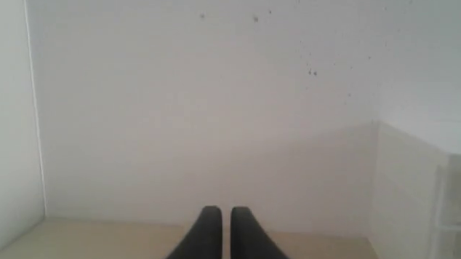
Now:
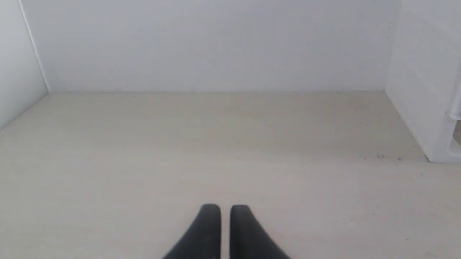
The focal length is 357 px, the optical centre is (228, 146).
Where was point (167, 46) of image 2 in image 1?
[167, 182]
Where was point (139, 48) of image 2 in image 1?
[140, 182]
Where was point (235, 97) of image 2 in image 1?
hidden
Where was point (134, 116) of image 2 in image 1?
[127, 248]
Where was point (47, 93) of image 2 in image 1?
[44, 218]
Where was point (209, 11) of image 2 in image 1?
[207, 156]
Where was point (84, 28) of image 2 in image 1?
[93, 162]
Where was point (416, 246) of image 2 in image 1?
out of view
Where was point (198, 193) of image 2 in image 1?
out of view
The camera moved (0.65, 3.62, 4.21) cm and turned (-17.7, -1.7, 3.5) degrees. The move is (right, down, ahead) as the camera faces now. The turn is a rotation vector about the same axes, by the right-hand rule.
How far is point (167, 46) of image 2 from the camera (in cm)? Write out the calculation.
In image 1: (167, 182)
Lens distortion: small
Corrected for the turn = (167, 182) rotated by (17.7, 1.7, -3.5) degrees = (176, 74)
Disparity in y = 74 - 46 = 28 px
Pixels from centre = 74 - 146 = -72 px
Depth = (focal length * move down - pixels from centre * move ahead) / disparity = (357 * 3.62 - (-72) * 4.21) / 28 = (1292.34 - (-303.12)) / 28 = 1595.46 / 28 = 57.0 cm
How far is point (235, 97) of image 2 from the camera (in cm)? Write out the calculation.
In image 1: hidden, so can't triangulate
Depth by eye ~ 58.1 cm
